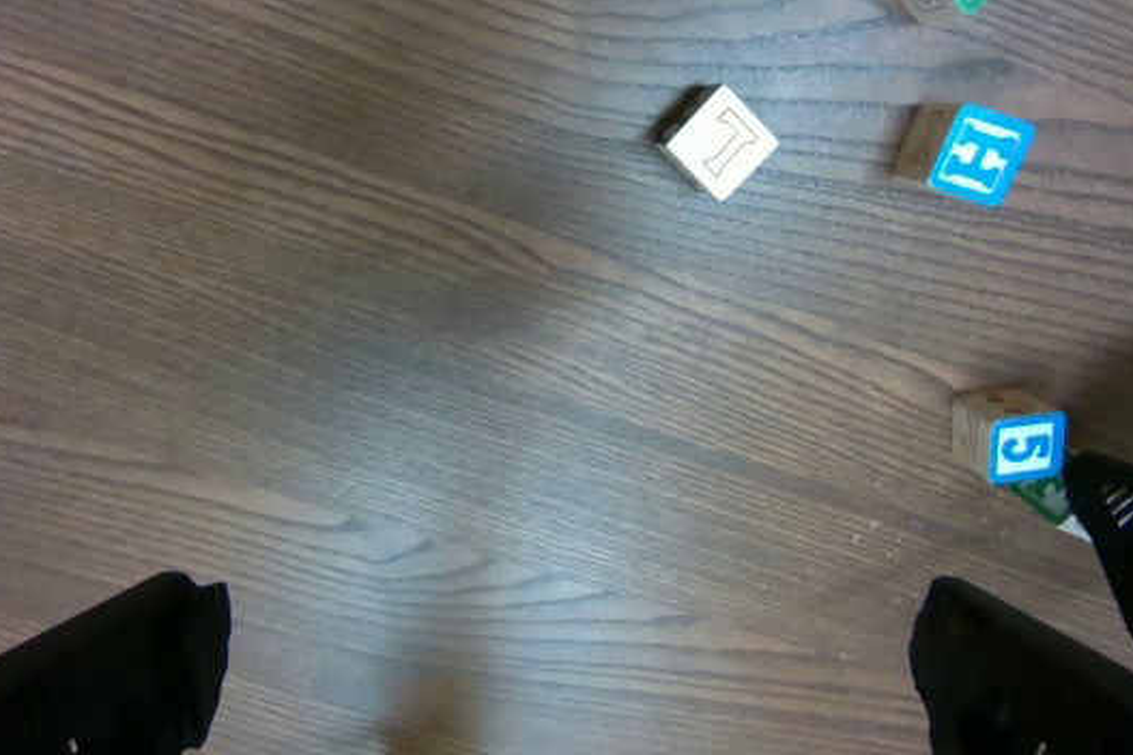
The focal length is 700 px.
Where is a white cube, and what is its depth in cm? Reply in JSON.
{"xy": [719, 143], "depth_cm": 25.3}
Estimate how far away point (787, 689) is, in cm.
37.8
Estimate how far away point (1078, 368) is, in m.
0.313
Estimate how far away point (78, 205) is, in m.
0.292
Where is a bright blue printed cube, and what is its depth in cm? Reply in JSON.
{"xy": [966, 143], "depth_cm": 25.2}
